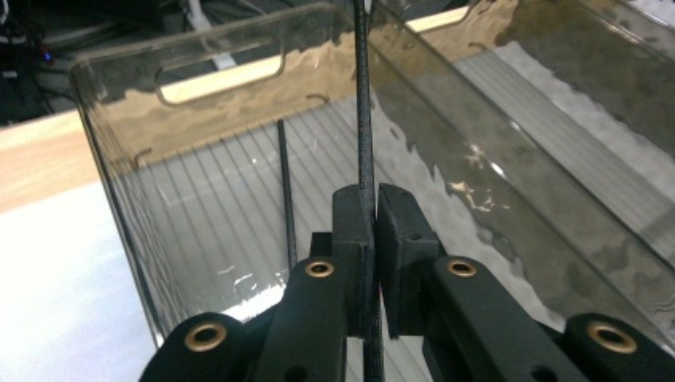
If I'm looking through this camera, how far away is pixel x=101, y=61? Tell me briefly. Pixel x=101, y=61 appears at a camera distance of 7.1in.
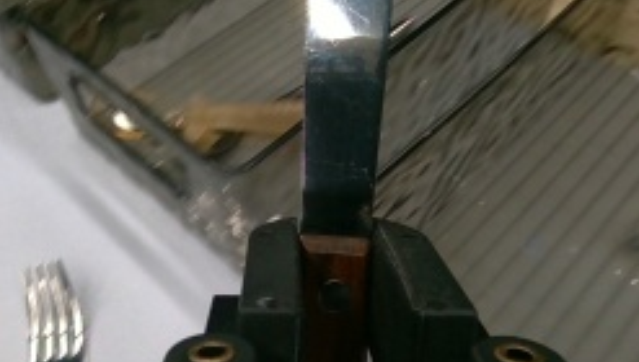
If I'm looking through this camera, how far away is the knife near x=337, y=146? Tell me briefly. The knife near x=337, y=146 appears at a camera distance of 3.6in.
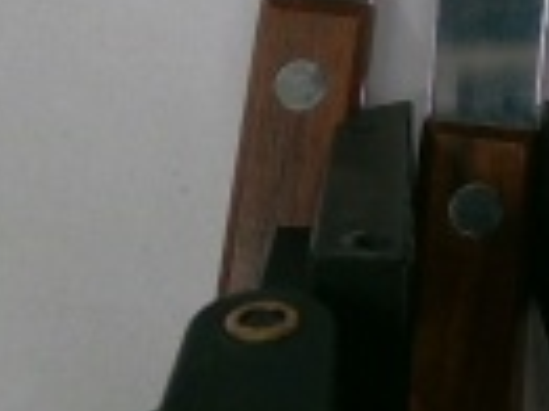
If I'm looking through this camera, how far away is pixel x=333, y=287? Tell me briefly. Pixel x=333, y=287 appears at a camera distance of 2.8in.
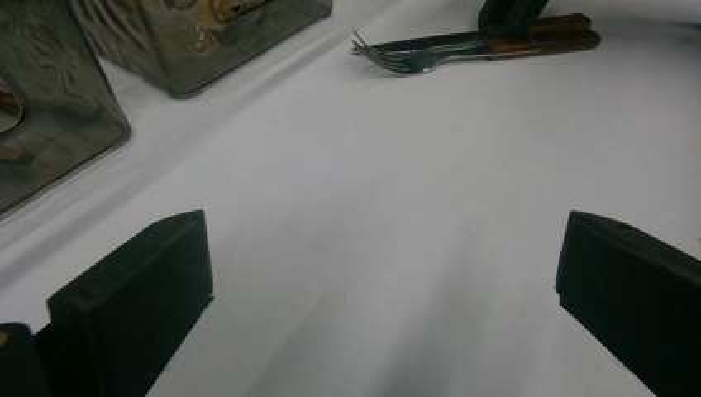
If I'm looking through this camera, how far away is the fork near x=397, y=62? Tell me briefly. The fork near x=397, y=62 appears at a camera distance of 9.4in.
